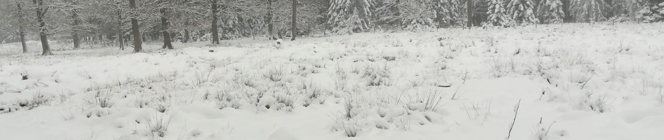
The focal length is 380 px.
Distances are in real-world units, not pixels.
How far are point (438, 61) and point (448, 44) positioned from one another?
4043mm

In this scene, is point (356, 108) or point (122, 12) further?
point (122, 12)

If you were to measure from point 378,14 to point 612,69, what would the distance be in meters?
25.1

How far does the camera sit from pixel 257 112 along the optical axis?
15.7 ft

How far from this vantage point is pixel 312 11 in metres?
26.5

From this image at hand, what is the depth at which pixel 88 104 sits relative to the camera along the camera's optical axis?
513cm

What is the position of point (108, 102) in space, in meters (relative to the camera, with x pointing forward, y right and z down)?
(5.11, -3.05, 0.44)

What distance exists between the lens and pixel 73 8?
19.7 meters

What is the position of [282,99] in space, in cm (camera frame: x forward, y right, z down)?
(515, -68, 40)

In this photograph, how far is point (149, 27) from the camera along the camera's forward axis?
23.1 meters

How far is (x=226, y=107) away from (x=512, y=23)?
25096mm

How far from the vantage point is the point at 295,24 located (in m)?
23.1

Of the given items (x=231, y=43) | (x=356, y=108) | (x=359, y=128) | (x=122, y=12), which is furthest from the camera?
(x=231, y=43)

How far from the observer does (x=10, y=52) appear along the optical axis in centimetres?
3072

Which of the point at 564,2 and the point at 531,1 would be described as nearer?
the point at 531,1

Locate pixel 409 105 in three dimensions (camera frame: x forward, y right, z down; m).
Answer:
(4.59, 0.91, 0.43)

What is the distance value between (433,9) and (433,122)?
25.7 metres

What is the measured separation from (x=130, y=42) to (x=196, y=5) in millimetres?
26015

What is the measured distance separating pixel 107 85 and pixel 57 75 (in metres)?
2.26

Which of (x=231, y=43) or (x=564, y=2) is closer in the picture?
(x=231, y=43)

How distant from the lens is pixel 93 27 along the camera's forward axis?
1269 inches

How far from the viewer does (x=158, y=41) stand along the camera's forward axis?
3376 cm

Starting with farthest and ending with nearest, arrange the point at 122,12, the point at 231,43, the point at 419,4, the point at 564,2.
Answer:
the point at 564,2, the point at 419,4, the point at 231,43, the point at 122,12
